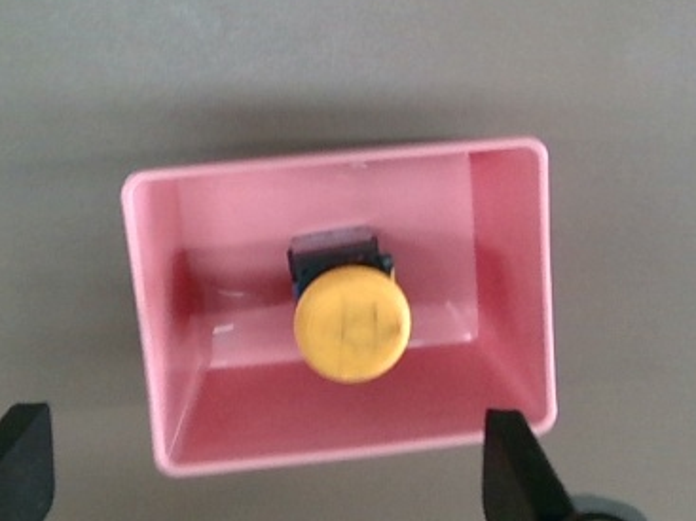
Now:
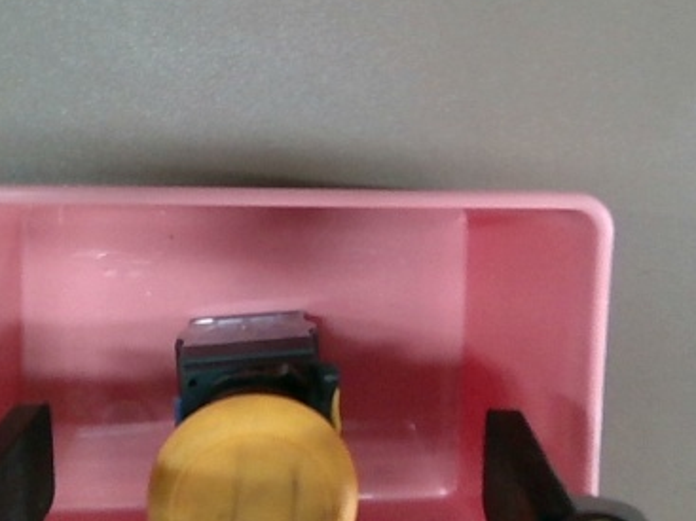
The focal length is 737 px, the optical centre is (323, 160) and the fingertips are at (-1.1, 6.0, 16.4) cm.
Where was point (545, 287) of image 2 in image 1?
[516, 195]
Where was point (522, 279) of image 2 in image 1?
[503, 192]
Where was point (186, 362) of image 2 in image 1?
[297, 261]
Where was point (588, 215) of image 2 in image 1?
[534, 149]
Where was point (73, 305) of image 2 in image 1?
[220, 234]
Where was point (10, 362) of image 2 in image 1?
[186, 273]
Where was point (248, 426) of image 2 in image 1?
[345, 283]
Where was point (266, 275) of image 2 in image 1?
[340, 204]
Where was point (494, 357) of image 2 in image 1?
[493, 245]
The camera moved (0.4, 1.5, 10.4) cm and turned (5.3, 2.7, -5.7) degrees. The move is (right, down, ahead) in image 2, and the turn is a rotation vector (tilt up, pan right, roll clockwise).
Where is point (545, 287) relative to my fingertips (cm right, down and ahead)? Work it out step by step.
Same point in image 1: (516, 195)
Lens distortion: small
With the camera's turn undone = (516, 195) rotated by (-5.3, -2.7, 5.7) degrees = (473, 280)
Parallax in x = 473 - 545 = -72 px
Pixels from centre = 473 - 323 = 150 px
Depth = (focal length * move right - pixels from centre * move ahead) / parallax = (737 * 0.4 - 150 * 10.4) / (-72) = (294.8 - 1560) / (-72) = -1265.2 / (-72) = 17.6 cm
Right of the camera = (x - centre x) * depth / focal length = (545 - 323) * 17.6 / 737 = 5.3 cm
Down from the camera = (y - centre y) * depth / focal length = (287 - 160) * 17.6 / 737 = 3.0 cm
From the fingertips = (right, down, depth) - fingertips = (5.3, 3.0, 17.6) - (-1.1, 6.0, 16.4) = (6.4, -3.0, 1.2) cm
Would closing now pinch that exact spot? no
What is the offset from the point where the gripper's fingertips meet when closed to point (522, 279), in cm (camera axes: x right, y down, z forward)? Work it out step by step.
Same point in image 1: (503, 192)
Lens distortion: small
With the camera's turn undone = (503, 192) rotated by (-5.3, -2.7, 5.7) degrees = (461, 276)
Parallax in x = 461 - 522 = -61 px
Pixels from centre = 461 - 323 = 138 px
Depth = (focal length * move right - pixels from centre * move ahead) / parallax = (737 * 0.4 - 138 * 10.4) / (-61) = (294.8 - 1435.2) / (-61) = -1140.4 / (-61) = 18.7 cm
Right of the camera = (x - centre x) * depth / focal length = (522 - 323) * 18.7 / 737 = 5.0 cm
Down from the camera = (y - centre y) * depth / focal length = (279 - 160) * 18.7 / 737 = 3.0 cm
From the fingertips = (right, down, depth) - fingertips = (5.0, 3.0, 18.7) - (-1.1, 6.0, 16.4) = (6.1, -3.0, 2.3) cm
Would closing now pinch that exact spot? no
